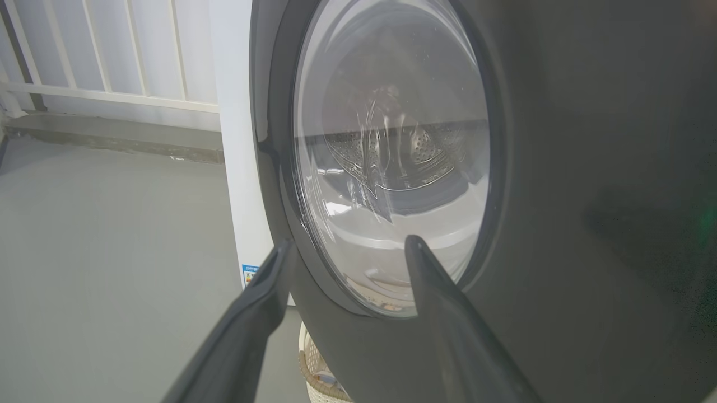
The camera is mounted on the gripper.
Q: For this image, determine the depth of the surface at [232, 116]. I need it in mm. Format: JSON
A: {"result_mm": 424}
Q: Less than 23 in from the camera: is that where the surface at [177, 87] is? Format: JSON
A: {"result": false}
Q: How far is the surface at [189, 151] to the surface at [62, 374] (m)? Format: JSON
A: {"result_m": 0.926}
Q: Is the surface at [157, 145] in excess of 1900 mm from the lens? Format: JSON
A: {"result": false}
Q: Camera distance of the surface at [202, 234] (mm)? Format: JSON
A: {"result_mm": 844}
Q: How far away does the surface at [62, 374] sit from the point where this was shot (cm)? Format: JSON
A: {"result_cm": 46.5}
